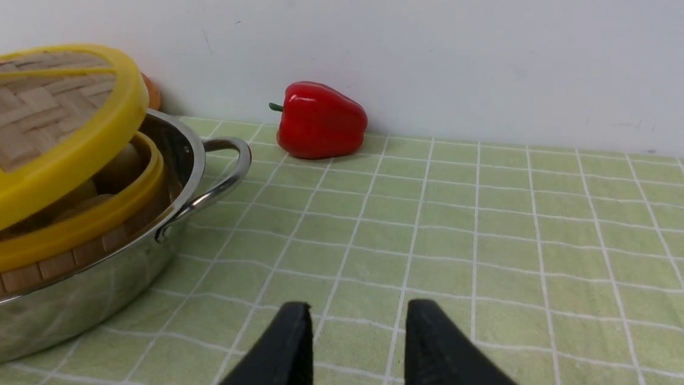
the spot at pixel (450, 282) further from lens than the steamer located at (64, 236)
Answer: yes
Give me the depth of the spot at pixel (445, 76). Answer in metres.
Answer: Roughly 0.563 m from the viewpoint.
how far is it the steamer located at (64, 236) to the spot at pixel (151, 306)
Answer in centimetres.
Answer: The distance is about 9.1 cm.
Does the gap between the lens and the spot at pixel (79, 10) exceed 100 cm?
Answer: no
